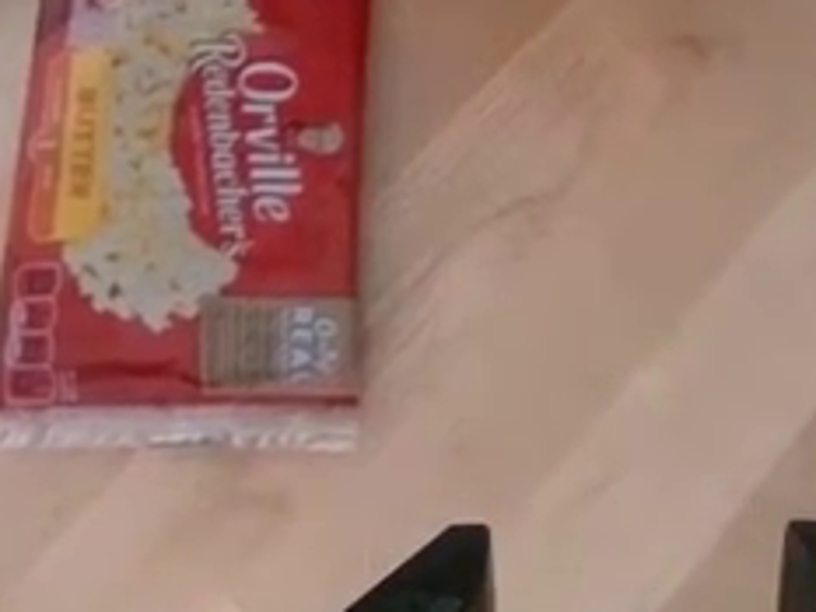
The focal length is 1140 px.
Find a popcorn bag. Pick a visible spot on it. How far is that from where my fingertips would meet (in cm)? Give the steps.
Where the fingertips would meet: pixel (646, 586), depth ≈ 11.0 cm
Popcorn bag: pixel (176, 312), depth ≈ 31.7 cm
Ahead = object depth - fingertip depth = 31.7 - 11.0 = 20.7 cm
Right of the fingertips ≈ -11.2 cm
Down from the fingertips ≈ -4.0 cm
Distance = √(ahead² + right² + down²) = √(20.7² + (-11.2)² + (-4.0)²) = 23.9 cm
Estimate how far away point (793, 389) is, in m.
0.32
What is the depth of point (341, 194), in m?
0.33
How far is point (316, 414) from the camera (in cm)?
31.3
